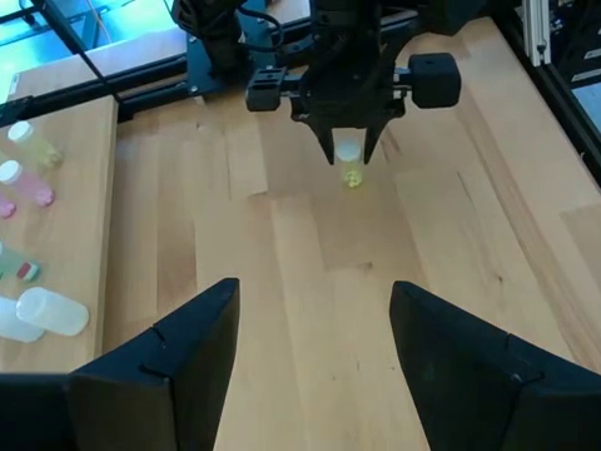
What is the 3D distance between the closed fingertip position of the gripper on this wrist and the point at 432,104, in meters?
0.29

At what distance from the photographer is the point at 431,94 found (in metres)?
0.34

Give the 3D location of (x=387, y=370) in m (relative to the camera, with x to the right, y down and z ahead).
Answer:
(0.078, 0.131, 0.369)

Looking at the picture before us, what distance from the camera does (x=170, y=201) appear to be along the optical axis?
0.50 metres

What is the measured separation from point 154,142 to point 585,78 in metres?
0.67

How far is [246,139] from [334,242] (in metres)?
0.19

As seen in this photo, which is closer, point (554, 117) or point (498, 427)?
point (498, 427)

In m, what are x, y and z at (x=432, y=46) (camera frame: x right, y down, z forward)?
(0.173, -0.235, 0.541)

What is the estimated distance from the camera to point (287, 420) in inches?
14.27

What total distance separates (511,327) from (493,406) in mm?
349

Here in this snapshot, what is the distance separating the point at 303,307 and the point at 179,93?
0.36m

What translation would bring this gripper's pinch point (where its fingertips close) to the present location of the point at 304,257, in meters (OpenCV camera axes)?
(-0.001, 0.014, 0.324)

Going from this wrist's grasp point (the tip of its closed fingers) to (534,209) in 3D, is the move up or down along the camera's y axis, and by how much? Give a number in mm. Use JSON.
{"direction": "up", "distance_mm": 36}

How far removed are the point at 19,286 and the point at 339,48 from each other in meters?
0.41

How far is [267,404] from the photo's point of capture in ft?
1.22

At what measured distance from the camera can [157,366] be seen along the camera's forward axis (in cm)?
6.0

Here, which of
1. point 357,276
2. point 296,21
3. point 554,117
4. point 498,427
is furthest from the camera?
point 296,21

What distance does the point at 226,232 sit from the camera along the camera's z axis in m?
0.46

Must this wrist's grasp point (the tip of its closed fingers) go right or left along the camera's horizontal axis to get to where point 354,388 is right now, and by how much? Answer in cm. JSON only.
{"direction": "right", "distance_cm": 4.4}

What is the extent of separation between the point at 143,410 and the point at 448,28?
0.995ft

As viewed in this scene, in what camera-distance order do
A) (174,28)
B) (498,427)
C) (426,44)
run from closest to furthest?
(498,427) < (426,44) < (174,28)

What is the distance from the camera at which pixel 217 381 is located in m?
0.08

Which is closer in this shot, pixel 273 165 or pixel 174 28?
pixel 273 165

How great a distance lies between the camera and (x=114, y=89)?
599 mm

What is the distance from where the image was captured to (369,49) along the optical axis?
0.33 m

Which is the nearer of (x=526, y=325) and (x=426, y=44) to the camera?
(x=526, y=325)

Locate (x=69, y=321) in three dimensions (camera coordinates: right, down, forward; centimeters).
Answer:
(-21.8, 9.0, 36.9)
